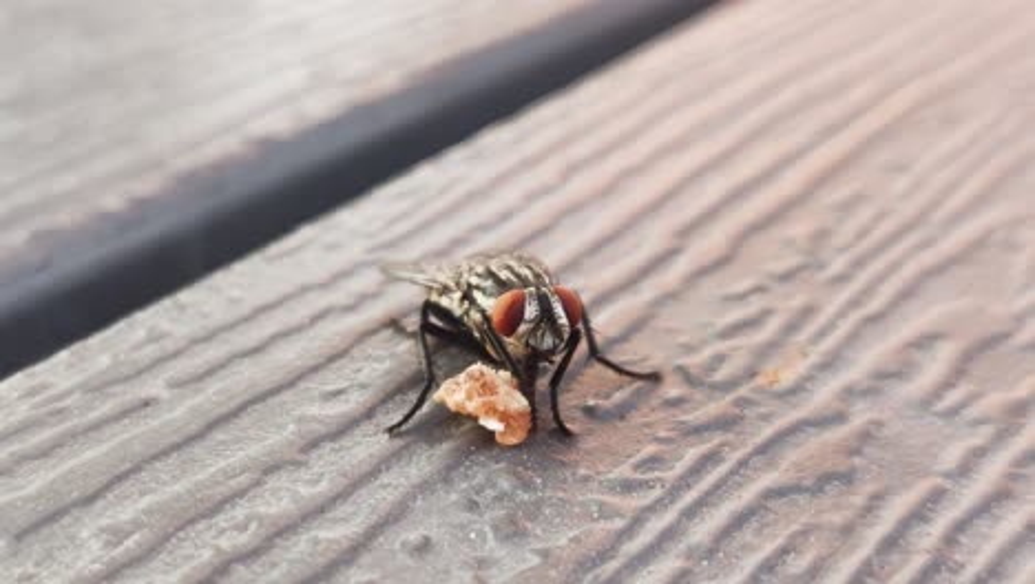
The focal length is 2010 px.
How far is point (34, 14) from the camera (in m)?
0.104
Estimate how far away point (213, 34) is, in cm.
10.0
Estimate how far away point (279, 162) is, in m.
0.085
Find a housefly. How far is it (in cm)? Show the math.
Location: (503, 321)
Edges: (383, 268), (660, 377)
Apparent span = sqrt((660 - 383)^2 + (377 - 268)^2) = 298 px
Physical span: about 1.1 cm
Depth = focal length * physical span / apparent span = 2010 * 1.1 / 298 = 7.4 cm
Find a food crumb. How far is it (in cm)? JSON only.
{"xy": [489, 401], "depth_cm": 7.0}
